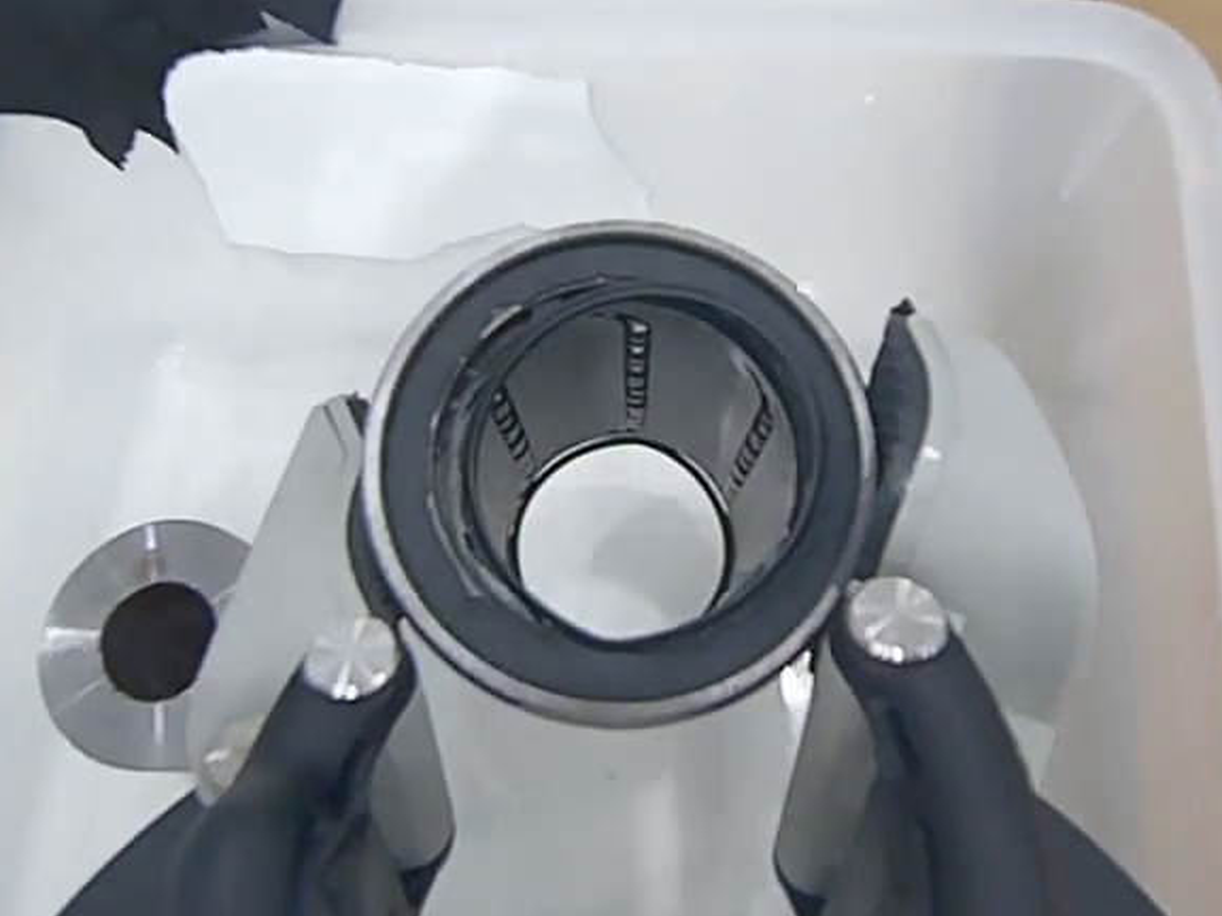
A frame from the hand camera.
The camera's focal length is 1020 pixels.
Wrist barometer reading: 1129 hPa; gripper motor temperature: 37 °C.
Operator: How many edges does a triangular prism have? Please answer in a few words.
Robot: Nine edges
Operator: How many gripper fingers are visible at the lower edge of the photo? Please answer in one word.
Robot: Two
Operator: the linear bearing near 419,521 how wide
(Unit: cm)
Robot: 5.1 cm
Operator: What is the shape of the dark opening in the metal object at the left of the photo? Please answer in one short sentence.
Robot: The dark opening is circular.
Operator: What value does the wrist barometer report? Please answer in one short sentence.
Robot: The wrist barometer reports 1129 hPa.
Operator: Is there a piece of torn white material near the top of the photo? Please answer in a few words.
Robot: Yes, there is.
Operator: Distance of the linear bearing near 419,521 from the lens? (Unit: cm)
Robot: 10.1 cm
